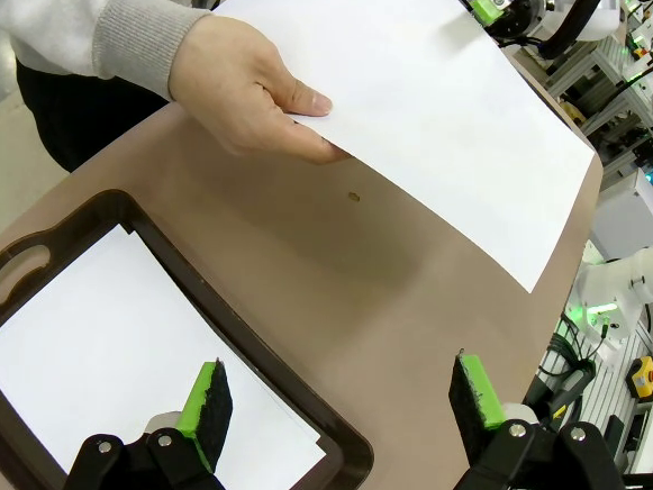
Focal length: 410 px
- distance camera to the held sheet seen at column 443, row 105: 29.2 cm
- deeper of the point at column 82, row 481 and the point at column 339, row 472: The point at column 339, row 472
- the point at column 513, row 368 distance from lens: 49.6 cm
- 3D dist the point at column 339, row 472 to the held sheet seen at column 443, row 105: 35.9 cm
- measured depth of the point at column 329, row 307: 43.7 cm
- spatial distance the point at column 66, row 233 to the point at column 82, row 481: 34.2 cm
